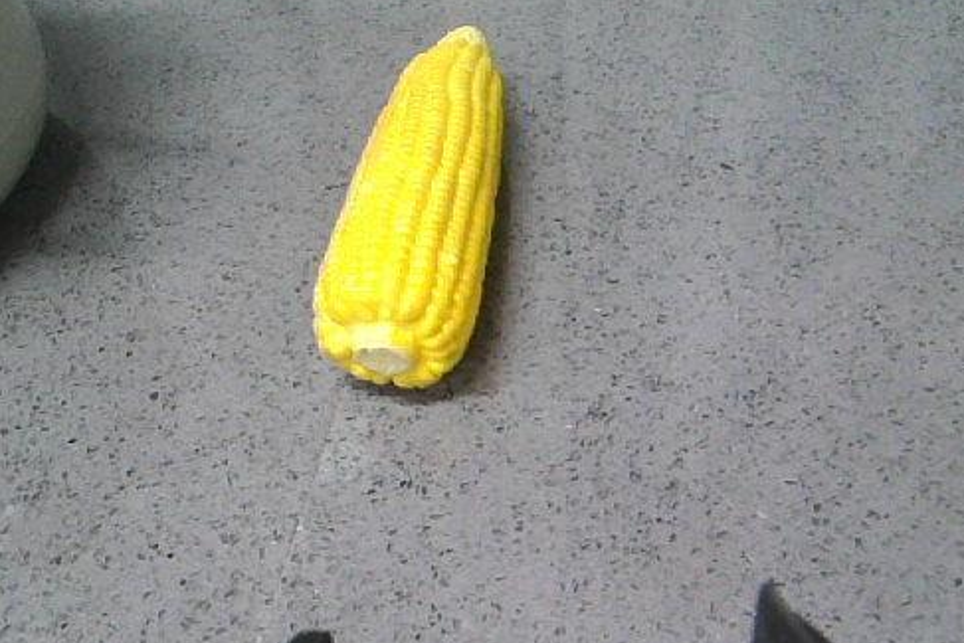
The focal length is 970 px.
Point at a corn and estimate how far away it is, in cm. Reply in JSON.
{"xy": [404, 264], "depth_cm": 29.4}
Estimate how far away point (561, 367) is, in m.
0.328
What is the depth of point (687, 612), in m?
0.269
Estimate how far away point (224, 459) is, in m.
0.309
